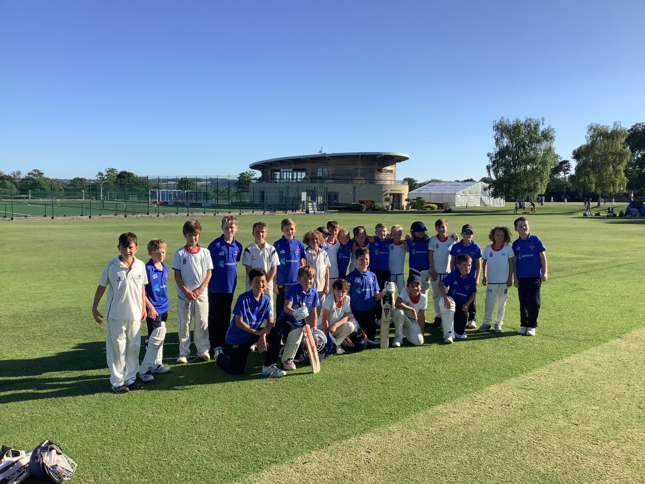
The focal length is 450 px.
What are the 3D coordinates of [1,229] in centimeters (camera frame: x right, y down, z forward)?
(-1663, -63, 2344)

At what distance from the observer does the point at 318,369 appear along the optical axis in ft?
17.7

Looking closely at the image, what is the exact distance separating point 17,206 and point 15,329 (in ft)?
132

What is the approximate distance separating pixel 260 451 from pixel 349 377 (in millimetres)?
1789

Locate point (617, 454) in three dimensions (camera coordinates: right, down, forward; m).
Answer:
(2.39, 1.72, 3.66)

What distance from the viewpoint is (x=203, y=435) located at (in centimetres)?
390

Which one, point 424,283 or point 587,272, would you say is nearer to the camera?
point 424,283

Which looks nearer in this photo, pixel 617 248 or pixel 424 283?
pixel 424 283

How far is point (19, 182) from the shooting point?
40.8 m

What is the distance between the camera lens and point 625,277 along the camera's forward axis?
11734 millimetres

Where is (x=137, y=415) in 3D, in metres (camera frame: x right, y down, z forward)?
(-1.74, 1.64, 4.25)

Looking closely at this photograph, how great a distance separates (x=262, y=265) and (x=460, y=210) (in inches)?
2515

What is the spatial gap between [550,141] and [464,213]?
1711cm

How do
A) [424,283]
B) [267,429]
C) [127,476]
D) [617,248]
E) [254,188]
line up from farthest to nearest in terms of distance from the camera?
[254,188] → [617,248] → [424,283] → [267,429] → [127,476]

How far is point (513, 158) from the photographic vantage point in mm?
60625

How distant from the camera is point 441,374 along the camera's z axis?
5344 mm

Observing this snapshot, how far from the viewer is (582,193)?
62406mm

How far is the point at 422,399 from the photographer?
462 cm

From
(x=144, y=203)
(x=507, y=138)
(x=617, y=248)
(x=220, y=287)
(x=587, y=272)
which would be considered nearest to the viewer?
(x=220, y=287)

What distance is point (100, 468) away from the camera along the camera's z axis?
3.41 metres

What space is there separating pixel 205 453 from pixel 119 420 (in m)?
1.05

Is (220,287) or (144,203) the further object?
(144,203)

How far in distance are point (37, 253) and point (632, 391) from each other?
1661 cm
